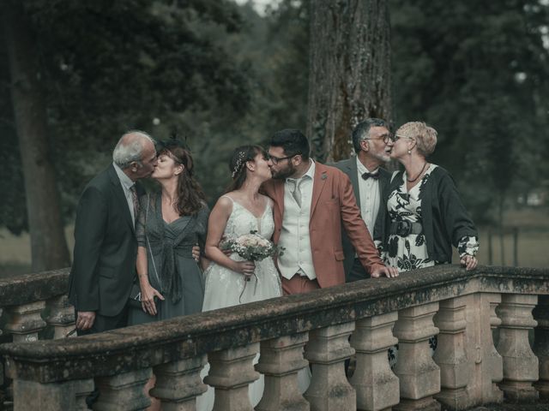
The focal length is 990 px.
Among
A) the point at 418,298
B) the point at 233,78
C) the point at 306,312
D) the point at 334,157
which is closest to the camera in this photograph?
the point at 306,312

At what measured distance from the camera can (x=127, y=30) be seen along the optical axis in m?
19.8

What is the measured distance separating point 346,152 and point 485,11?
78.9ft

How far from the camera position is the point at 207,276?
657 centimetres

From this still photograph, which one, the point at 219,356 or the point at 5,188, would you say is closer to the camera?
the point at 219,356

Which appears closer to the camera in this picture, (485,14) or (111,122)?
(111,122)

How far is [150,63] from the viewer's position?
2272 centimetres

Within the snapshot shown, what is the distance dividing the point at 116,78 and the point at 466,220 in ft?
47.4

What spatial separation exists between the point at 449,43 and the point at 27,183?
17.7 metres

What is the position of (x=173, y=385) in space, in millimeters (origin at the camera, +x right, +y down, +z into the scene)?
(-437, 783, 4285)

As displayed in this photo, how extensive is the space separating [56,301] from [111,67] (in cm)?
1350

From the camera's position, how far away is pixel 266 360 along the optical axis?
4.88m

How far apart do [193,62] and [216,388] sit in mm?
15848

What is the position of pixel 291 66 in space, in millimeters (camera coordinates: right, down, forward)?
(583, -4859, 34469)

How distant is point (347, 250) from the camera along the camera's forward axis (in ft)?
22.6

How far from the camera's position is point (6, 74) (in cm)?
2044

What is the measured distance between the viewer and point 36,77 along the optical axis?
18766 mm

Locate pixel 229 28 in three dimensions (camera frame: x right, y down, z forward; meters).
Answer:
(-0.93, -3.64, 20.31)

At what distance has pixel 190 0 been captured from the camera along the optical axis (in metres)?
20.1

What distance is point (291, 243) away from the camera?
6555mm

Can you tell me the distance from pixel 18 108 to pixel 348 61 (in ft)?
35.0

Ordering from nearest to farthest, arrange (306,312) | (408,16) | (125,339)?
(125,339) → (306,312) → (408,16)

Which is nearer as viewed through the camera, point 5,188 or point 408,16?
point 5,188
